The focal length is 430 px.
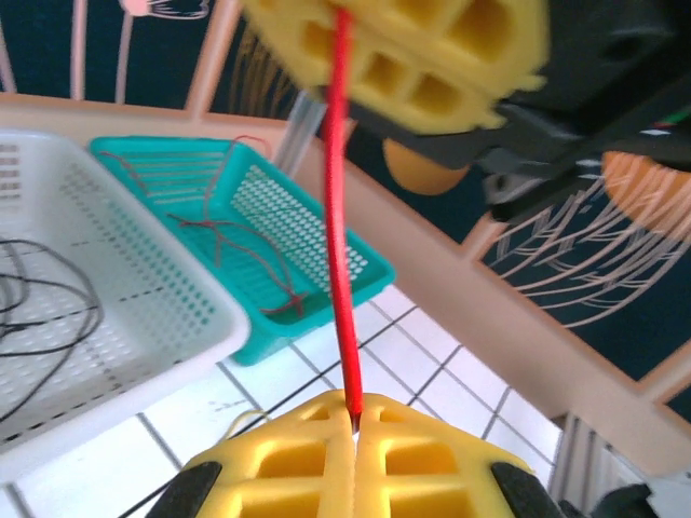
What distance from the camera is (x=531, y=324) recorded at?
73.2 cm

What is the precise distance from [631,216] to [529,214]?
2.049ft

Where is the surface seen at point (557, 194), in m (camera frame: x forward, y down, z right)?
(0.114, -0.018, 0.058)

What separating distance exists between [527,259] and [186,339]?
56.0 cm

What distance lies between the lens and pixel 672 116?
0.08 metres

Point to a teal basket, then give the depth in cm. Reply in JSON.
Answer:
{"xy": [313, 254], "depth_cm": 64.3}

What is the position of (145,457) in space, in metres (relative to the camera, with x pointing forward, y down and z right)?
(0.356, 0.165, -0.167)

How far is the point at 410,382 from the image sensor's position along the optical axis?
59.1 centimetres

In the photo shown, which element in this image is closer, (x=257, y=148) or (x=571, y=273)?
(x=571, y=273)

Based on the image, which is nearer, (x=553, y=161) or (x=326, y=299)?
(x=553, y=161)

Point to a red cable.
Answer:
[338, 216]

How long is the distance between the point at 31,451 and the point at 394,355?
46.0 centimetres

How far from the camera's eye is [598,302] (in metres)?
0.67

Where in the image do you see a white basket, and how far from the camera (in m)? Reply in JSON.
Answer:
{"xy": [130, 291], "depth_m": 0.441}

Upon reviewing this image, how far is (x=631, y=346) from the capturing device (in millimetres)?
658

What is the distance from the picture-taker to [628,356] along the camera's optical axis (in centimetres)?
66.1

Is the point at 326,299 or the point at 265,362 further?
the point at 326,299

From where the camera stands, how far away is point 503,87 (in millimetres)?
77

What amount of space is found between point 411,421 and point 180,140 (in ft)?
1.98

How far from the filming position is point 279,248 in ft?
2.19
